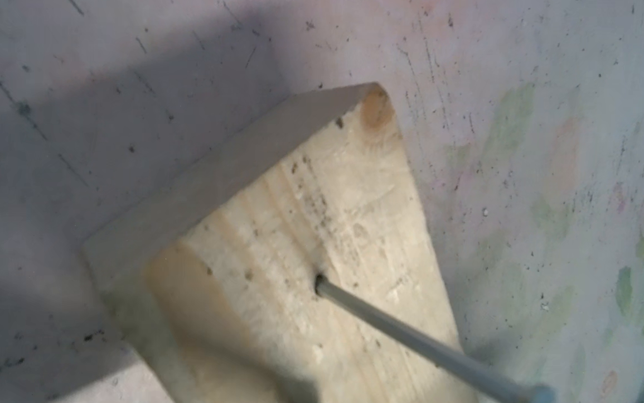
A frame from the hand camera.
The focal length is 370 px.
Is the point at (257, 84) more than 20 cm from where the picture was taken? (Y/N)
N
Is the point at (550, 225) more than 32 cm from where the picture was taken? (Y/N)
N
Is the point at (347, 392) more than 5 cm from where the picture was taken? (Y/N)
Y
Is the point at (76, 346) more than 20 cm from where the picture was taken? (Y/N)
N
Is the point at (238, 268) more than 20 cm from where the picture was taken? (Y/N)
N
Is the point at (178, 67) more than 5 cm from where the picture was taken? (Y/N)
Y
